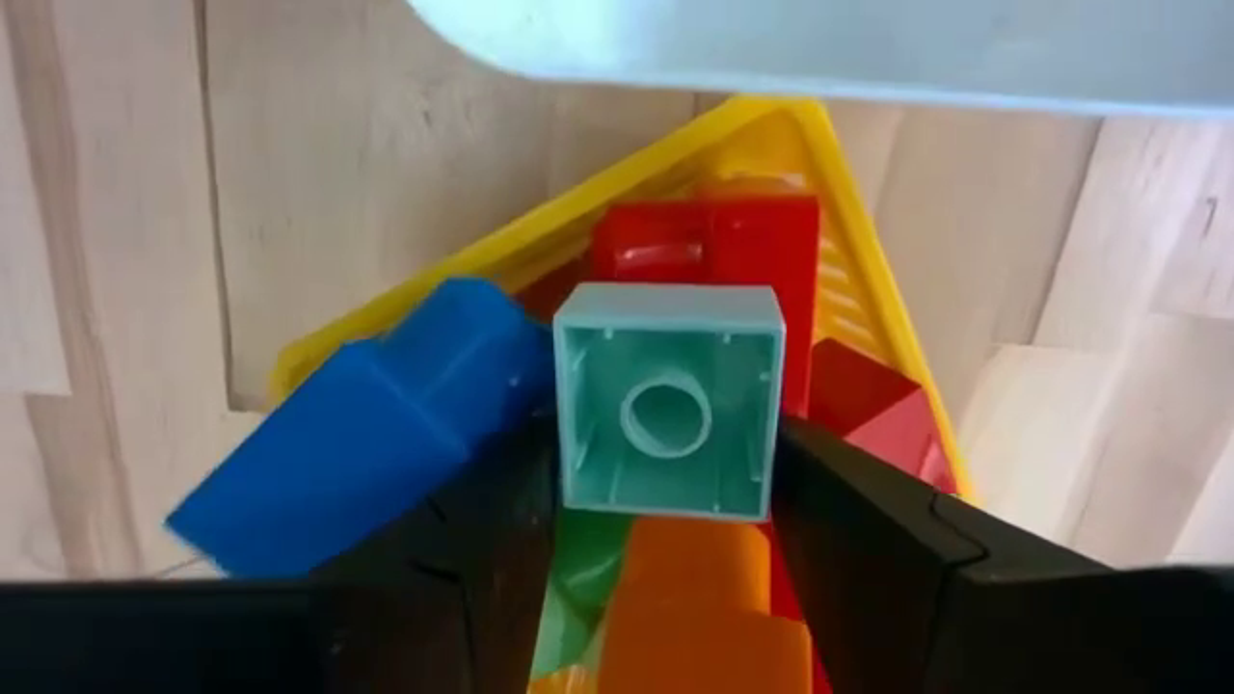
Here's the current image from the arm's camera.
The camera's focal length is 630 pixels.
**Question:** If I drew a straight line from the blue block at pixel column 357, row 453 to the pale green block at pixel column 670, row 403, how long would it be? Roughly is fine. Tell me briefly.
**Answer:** Approximately 0.04 m.

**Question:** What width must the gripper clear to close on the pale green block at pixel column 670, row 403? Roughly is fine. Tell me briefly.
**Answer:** About 0.03 m.

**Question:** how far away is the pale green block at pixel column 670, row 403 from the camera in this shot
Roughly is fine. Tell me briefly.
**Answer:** 0.09 m or so.

